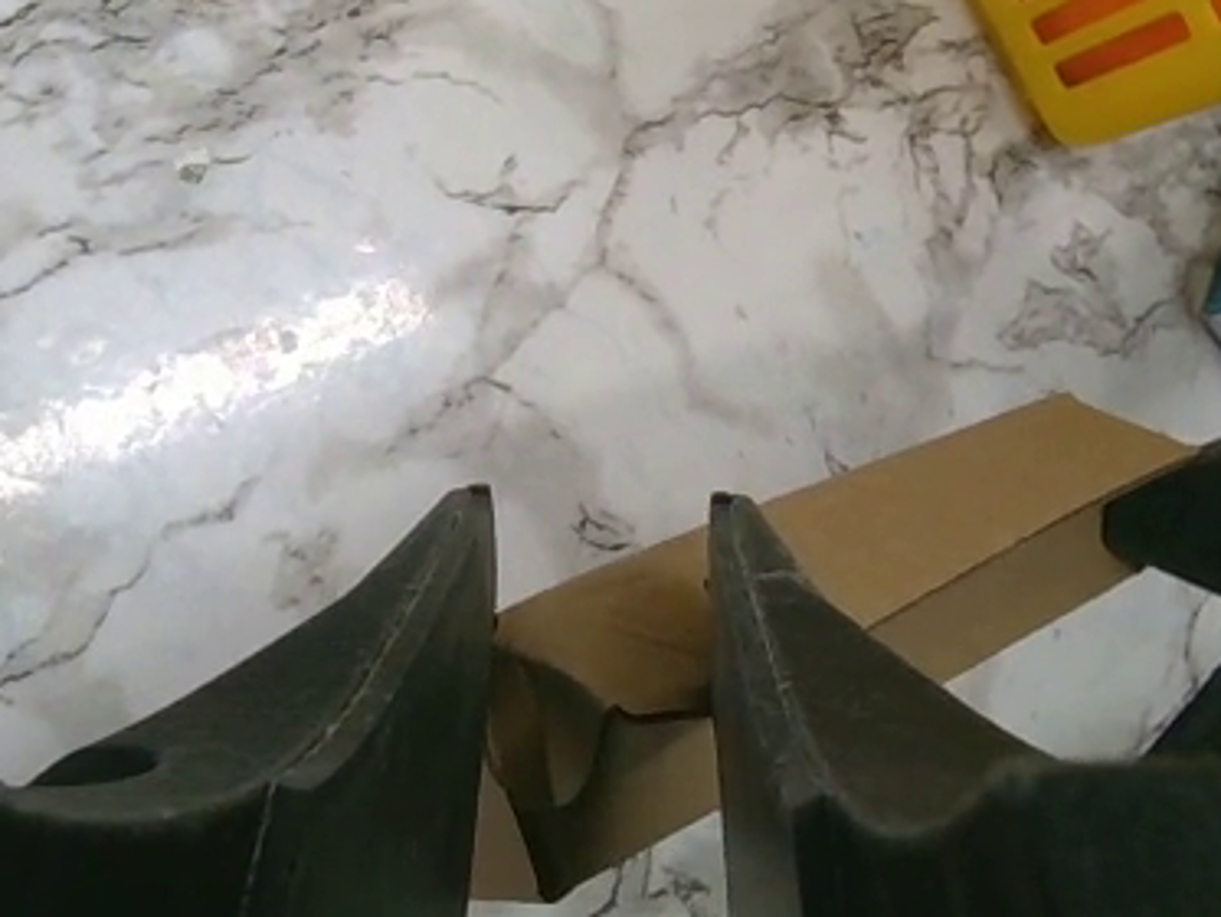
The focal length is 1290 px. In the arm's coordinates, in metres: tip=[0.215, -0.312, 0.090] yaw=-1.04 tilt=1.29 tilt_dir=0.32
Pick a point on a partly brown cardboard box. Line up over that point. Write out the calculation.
Partly brown cardboard box: at (957, 542)
Where the gripper would land: (320, 624)
Error right in the picture: about 0.057 m
Error up in the picture: about 0.005 m
Picture right, in the arm's axes = (cos(yaw), sin(yaw)) = (cos(-1.04), sin(-1.04)) = (0.506, -0.862)
Picture up, in the arm's axes = (-sin(yaw), cos(yaw)) = (0.862, 0.506)
Move = error right * picture right + error up * picture up = 0.057 * (0.506, -0.862) + 0.005 * (0.862, 0.506) = (0.033, -0.047) m
New position = tip + move = (0.215, -0.312) + (0.033, -0.047) = (0.248, -0.359) m
Distance to move = sqrt(0.033^2 + (-0.047)^2) = 0.057 m
Already lined up (within 0.02 m)? 0.057 >= 0.02, so no
